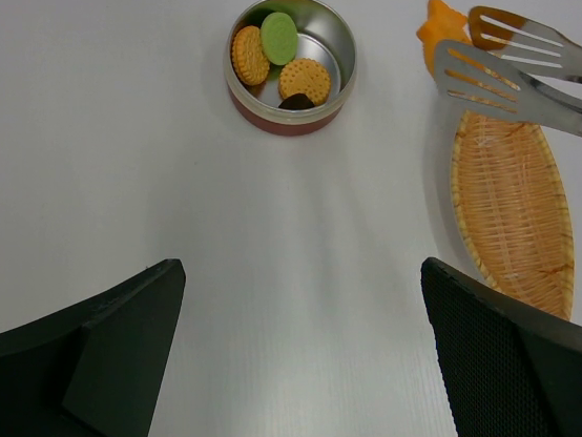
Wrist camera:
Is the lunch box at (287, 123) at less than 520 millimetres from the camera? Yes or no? Yes
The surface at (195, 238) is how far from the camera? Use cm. 36.5
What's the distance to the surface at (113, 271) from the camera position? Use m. 0.354
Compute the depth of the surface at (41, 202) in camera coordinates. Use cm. 36.0
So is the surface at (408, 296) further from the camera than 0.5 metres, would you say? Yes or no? No
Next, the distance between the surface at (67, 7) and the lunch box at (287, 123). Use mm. 249
